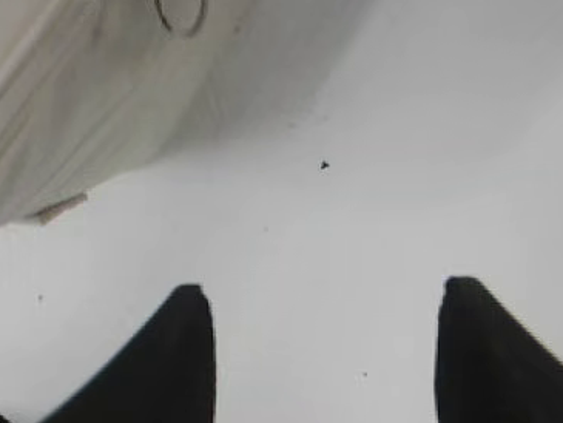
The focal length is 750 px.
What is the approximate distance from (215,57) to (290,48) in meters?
0.030

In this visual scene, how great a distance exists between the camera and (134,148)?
0.289 m

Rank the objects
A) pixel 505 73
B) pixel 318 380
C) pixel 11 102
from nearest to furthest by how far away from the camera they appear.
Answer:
pixel 11 102 < pixel 505 73 < pixel 318 380

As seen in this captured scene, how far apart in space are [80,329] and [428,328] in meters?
0.155

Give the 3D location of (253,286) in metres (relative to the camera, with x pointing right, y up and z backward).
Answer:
(-0.011, -0.031, -0.318)

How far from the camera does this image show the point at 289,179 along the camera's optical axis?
304 millimetres

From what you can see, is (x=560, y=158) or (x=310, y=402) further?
(x=310, y=402)

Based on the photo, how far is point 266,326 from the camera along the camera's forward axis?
321mm

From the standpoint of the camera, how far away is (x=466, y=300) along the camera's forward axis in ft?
0.355

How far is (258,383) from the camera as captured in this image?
0.328m

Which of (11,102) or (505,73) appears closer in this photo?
(11,102)

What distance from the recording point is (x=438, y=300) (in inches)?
11.68

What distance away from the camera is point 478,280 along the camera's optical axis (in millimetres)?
290

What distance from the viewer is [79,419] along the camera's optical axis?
0.272 feet

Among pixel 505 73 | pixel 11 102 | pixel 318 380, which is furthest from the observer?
pixel 318 380

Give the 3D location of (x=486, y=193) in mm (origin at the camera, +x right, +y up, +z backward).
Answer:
(78, 7, -282)

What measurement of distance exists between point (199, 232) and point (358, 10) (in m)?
0.112

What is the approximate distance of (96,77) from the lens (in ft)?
0.721

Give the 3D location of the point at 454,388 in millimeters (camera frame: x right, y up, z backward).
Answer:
(24, -25, -107)

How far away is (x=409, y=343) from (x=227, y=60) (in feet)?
0.441

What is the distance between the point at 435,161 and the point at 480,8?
0.192 feet

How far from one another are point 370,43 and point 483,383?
20.9 cm

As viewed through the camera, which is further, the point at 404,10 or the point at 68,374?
the point at 68,374
